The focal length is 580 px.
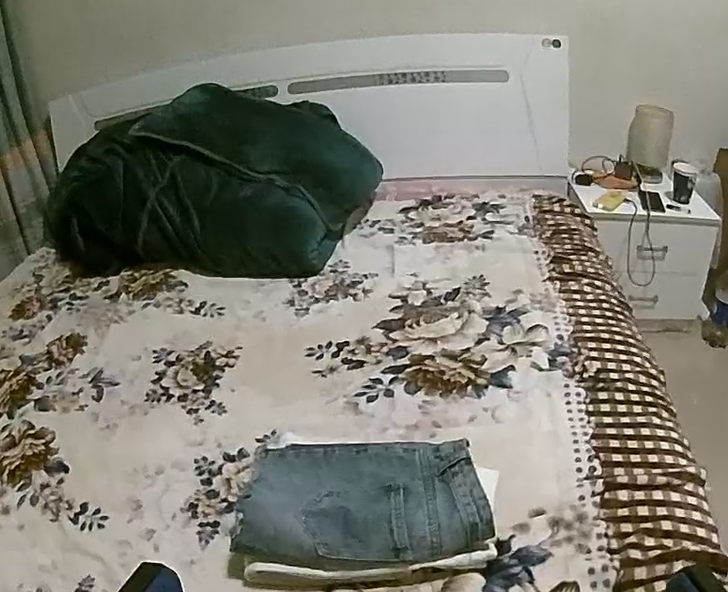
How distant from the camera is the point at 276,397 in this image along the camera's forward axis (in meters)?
1.01

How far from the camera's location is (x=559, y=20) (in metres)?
1.66

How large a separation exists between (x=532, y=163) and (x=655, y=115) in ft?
1.54

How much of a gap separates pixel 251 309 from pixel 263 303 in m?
0.04

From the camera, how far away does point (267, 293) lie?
133.1 cm

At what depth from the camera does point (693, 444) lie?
1432 millimetres

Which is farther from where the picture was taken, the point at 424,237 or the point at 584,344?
the point at 424,237

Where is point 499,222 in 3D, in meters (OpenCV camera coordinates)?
(0.362, -0.207, 1.538)

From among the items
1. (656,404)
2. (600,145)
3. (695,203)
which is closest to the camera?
(656,404)

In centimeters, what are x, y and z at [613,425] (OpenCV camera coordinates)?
(40.3, 20.0, 85.4)

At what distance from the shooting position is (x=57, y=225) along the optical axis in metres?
1.56

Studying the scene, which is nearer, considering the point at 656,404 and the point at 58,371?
the point at 656,404

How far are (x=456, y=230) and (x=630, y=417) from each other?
0.77 metres

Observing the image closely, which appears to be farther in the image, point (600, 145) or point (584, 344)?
point (600, 145)

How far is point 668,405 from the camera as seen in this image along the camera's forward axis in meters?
0.91

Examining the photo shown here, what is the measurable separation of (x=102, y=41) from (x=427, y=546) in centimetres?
202.7

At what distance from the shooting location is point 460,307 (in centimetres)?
119.6

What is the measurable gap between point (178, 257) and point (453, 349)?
0.78 metres

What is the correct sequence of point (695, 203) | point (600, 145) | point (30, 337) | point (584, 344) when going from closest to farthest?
point (584, 344) < point (30, 337) < point (695, 203) < point (600, 145)

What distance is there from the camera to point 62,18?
5.837 ft

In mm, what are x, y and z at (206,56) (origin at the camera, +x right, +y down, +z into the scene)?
(-557, -850, 1855)

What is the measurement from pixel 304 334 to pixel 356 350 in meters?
0.13

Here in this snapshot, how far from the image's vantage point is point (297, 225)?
1.41 meters
